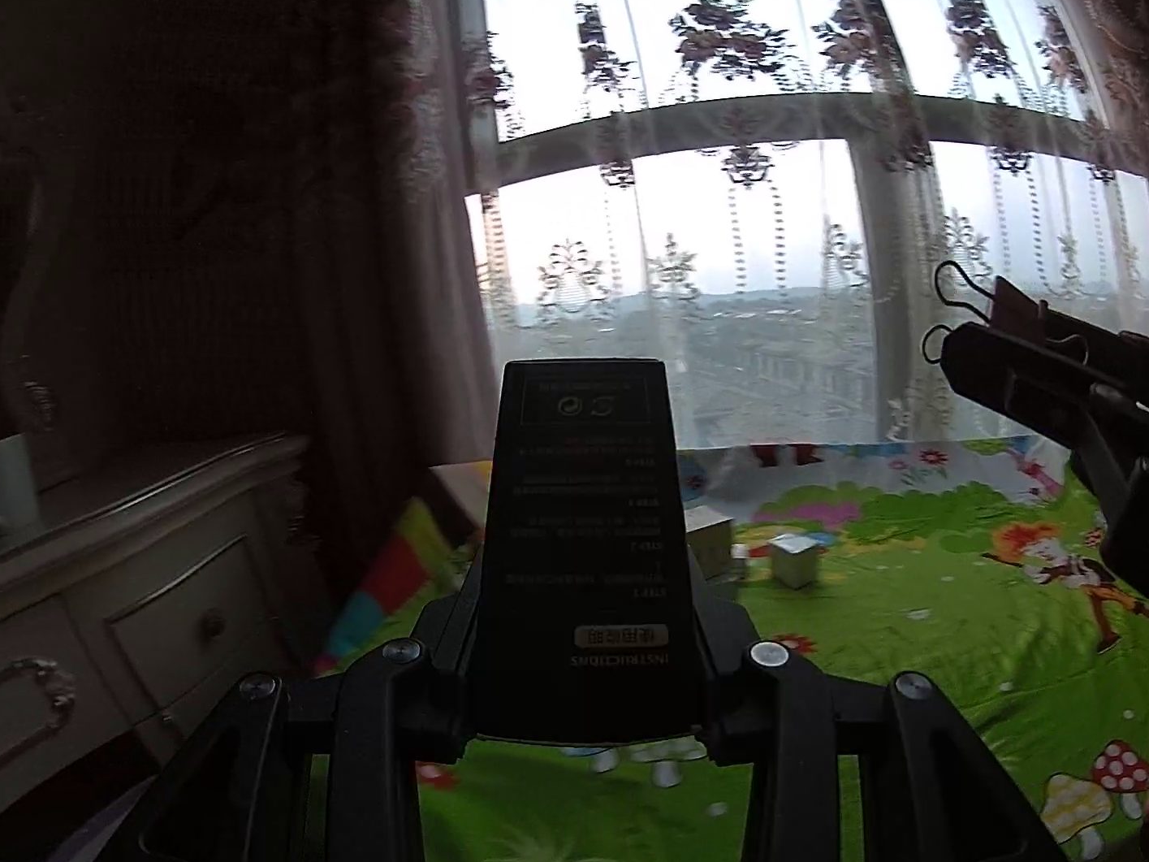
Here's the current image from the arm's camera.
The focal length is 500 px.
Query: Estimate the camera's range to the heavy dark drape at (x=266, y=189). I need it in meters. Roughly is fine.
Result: 0.52 meters
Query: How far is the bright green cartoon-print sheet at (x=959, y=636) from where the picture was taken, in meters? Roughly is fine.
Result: 0.30 meters
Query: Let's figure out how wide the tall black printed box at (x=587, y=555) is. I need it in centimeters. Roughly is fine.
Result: 4 centimeters
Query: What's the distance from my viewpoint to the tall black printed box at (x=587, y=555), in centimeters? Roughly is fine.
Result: 9 centimeters
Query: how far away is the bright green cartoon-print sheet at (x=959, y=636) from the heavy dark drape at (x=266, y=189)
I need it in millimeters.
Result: 915 millimeters
